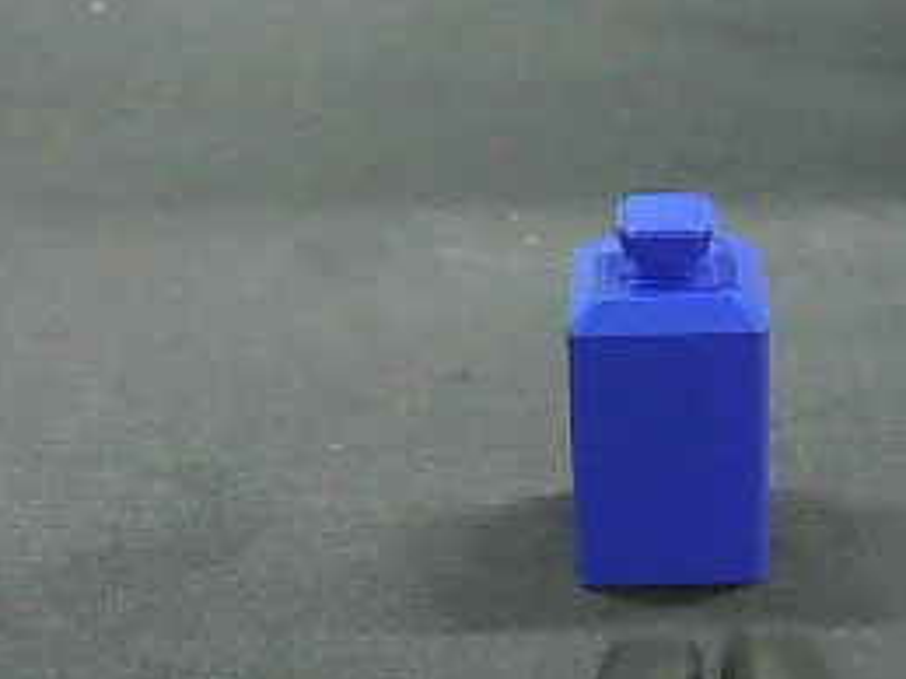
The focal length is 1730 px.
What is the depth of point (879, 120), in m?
0.70
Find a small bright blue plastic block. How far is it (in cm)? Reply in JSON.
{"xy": [669, 344], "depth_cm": 38.1}
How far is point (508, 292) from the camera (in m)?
0.56
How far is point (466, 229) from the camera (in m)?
0.61
